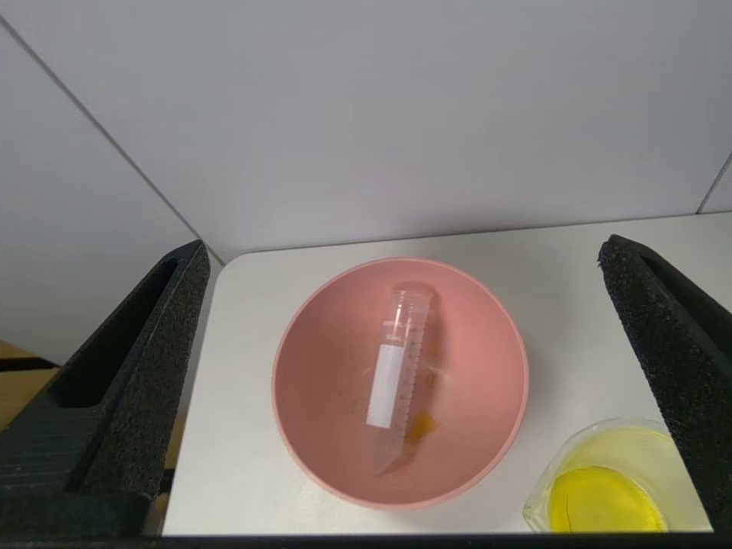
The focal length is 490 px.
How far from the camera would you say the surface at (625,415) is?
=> The depth is 317 millimetres.
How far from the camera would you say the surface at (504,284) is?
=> The depth is 380 millimetres.
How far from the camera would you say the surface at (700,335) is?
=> The depth is 84 millimetres.
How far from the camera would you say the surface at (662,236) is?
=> The depth is 372 millimetres.
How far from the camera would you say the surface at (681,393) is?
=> The depth is 87 millimetres.
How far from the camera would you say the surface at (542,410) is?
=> The depth is 330 millimetres.
